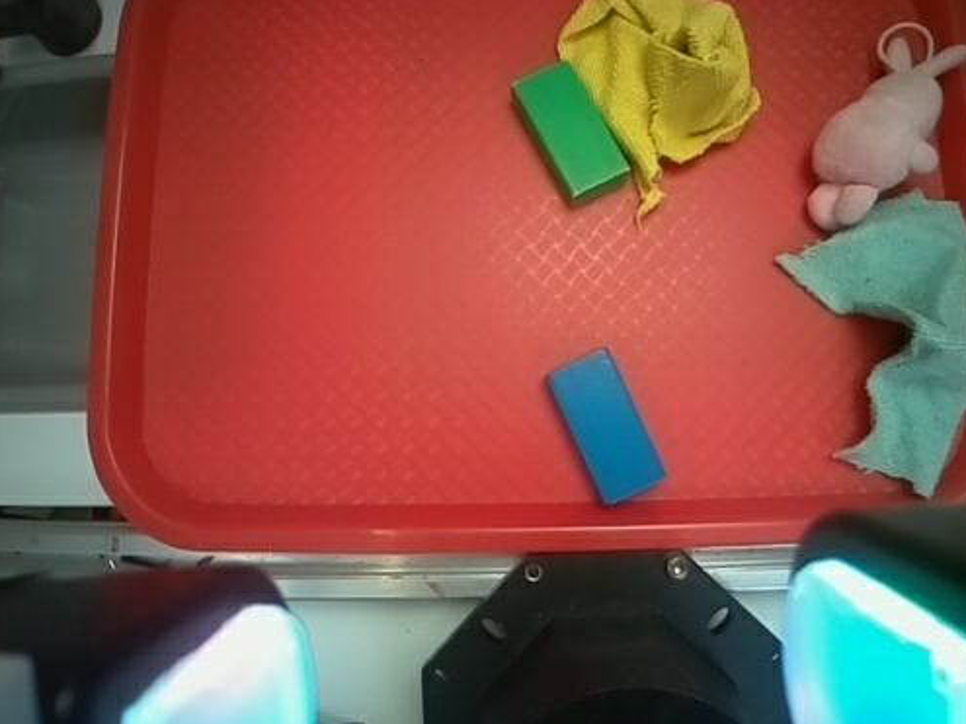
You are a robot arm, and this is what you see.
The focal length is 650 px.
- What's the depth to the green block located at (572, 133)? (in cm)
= 29.1
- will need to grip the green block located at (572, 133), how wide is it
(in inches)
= 1.2
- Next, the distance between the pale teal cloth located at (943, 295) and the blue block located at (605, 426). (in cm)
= 15.8
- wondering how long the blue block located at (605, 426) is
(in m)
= 0.063
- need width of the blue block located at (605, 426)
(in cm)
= 3.0
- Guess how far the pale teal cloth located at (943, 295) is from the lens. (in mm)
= 273
